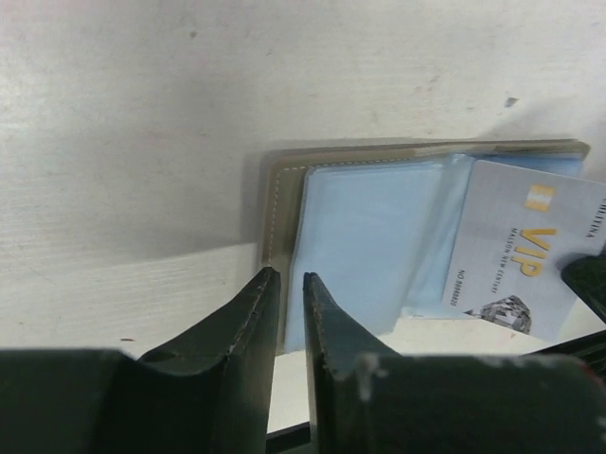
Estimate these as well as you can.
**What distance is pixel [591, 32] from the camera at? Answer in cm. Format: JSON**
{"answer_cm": 16.0}

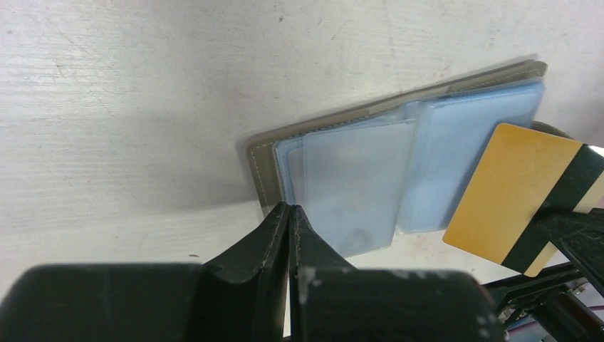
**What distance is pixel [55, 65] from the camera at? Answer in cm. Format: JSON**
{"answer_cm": 9.5}

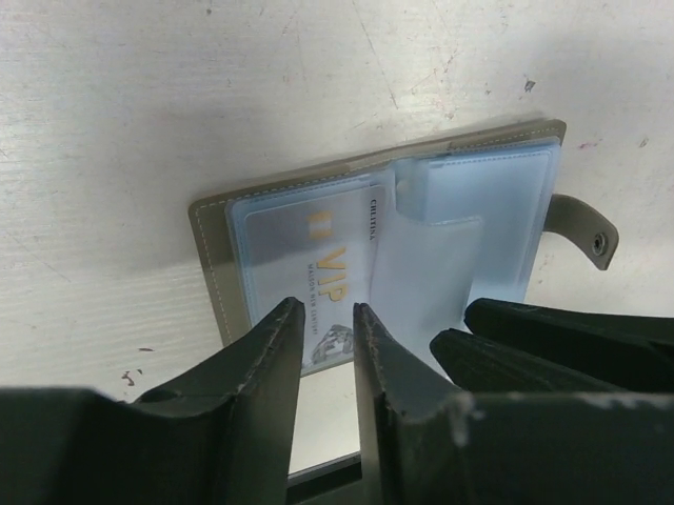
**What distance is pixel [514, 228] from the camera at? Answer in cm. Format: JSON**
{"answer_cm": 20.0}

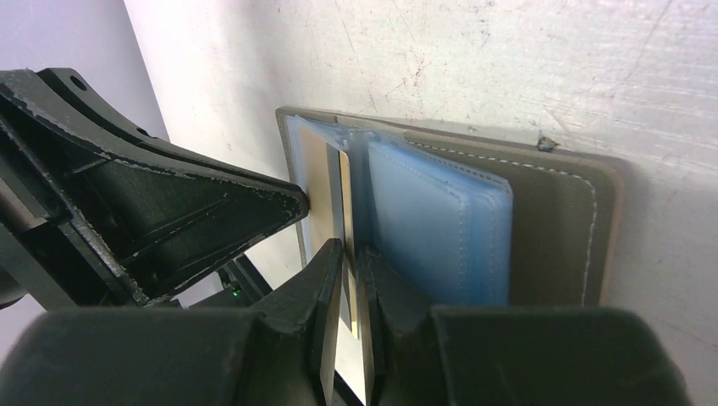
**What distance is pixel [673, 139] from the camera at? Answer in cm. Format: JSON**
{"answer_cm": 6.4}

